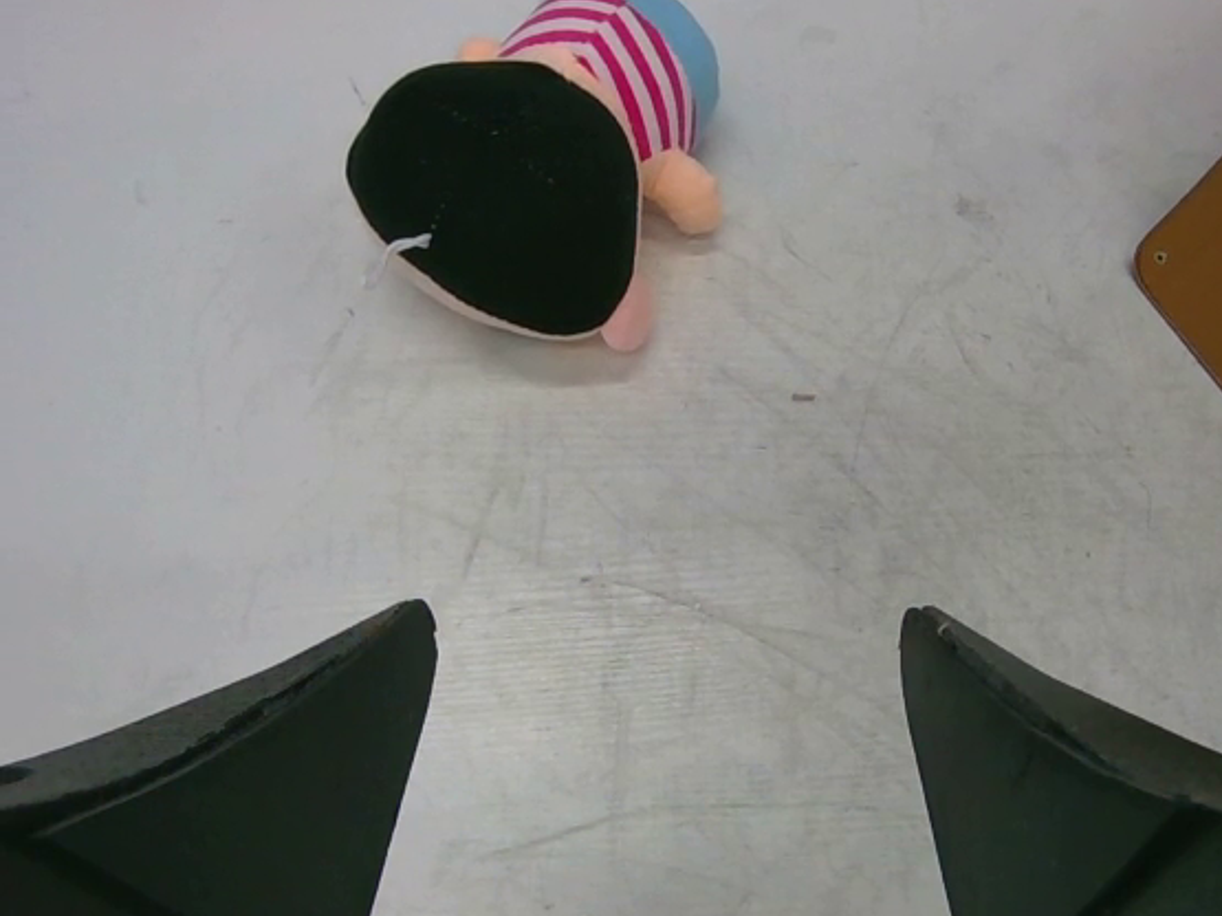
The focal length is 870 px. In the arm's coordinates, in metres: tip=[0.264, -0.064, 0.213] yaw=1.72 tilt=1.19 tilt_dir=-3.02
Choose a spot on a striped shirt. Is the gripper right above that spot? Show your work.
Striped shirt: at (595, 23)
Where the gripper would land: (654, 716)
Offset right in the image ~ -0.031 m
Offset up in the image ~ 0.256 m
Image right, in the arm's axes = (cos(yaw), sin(yaw)) = (cos(1.72), sin(1.72)) = (-0.149, 0.989)
Image up, in the arm's axes = (-sin(yaw), cos(yaw)) = (-0.989, -0.149)
Move = offset right * image right + offset up * image up = -0.031 * (-0.149, 0.989) + 0.256 * (-0.989, -0.149) = (-0.249, -0.069) m
Target = tip + move = (0.264, -0.064) + (-0.249, -0.069) = (0.015, -0.133) m
Distance to move = sqrt((-0.249)**2 + (-0.069)**2) = 0.258 m
Lined up (within 0.02 m)? 0.258 >= 0.02, so no
